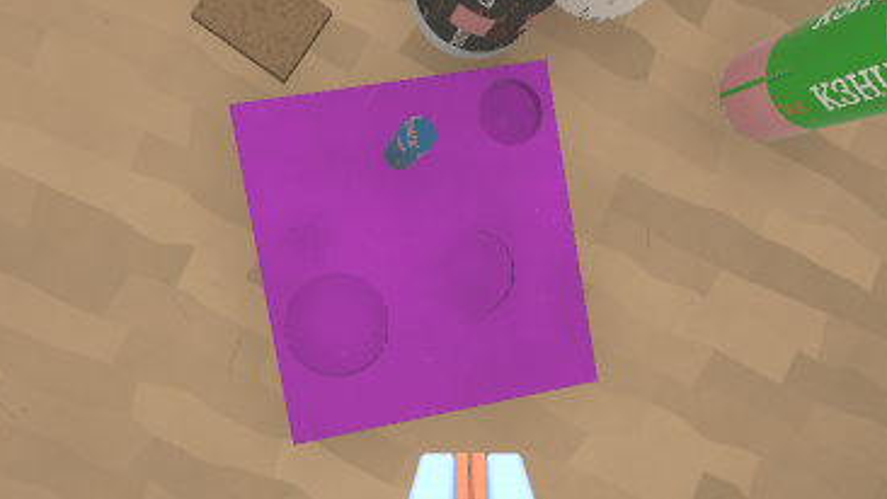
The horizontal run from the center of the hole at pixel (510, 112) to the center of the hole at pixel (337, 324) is 5.5 in.
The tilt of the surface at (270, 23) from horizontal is 0 deg.
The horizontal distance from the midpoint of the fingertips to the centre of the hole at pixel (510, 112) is 5.3 in.
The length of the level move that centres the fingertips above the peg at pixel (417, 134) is 3.7 in.
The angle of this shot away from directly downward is 10 deg.
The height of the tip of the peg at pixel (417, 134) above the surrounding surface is 2.5 in.
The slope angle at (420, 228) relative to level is 0 deg.
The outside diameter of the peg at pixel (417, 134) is 0.6 in.
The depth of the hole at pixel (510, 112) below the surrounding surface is 0.4 in.
